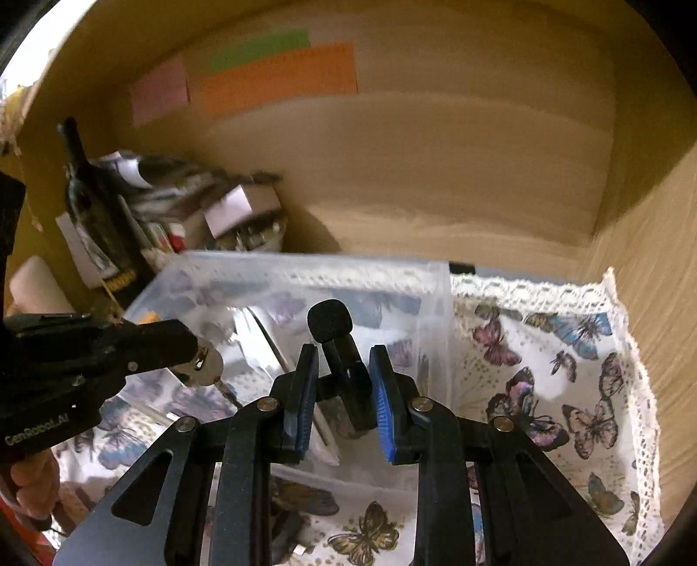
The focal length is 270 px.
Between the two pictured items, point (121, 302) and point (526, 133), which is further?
point (121, 302)

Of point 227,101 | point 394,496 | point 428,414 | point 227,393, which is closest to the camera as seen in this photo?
point 428,414

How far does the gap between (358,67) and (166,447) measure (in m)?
0.322

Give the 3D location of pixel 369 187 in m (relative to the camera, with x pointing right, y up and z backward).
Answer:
(0.033, 0.120, -0.301)

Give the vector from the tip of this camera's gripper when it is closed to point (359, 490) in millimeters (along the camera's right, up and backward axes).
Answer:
(10, -93, -8)

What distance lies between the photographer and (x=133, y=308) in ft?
0.604

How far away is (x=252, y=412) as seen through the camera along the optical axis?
0.072 m

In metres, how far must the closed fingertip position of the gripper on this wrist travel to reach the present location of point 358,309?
0.134

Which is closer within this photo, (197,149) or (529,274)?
(529,274)

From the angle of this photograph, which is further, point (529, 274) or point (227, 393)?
point (529, 274)

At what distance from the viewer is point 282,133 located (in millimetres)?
280

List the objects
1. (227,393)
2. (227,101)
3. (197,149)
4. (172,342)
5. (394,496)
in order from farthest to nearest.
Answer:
(197,149) > (227,101) > (227,393) > (394,496) > (172,342)

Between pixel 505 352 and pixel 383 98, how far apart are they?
276 mm

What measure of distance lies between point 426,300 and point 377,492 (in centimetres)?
18.4

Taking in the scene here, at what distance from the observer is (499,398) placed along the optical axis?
0.172 metres

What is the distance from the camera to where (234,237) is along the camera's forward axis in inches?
11.84

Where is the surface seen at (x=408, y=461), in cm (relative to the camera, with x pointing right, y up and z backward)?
(2.0, -5.0, -6.5)

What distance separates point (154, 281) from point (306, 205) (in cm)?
21.0

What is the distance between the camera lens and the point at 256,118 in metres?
0.272

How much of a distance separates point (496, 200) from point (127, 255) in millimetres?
455

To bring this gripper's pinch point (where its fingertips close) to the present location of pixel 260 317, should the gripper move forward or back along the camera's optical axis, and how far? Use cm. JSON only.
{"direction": "forward", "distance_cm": 8.1}

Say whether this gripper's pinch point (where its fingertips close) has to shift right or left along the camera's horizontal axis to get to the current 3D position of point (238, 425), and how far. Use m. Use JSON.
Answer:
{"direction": "left", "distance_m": 0.030}

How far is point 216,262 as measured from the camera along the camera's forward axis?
243mm

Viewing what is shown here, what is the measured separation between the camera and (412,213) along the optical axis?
30.8cm

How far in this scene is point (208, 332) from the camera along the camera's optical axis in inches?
10.00

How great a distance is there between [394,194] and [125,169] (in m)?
0.329

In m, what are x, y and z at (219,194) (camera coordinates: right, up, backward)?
(-0.142, 0.111, -0.280)
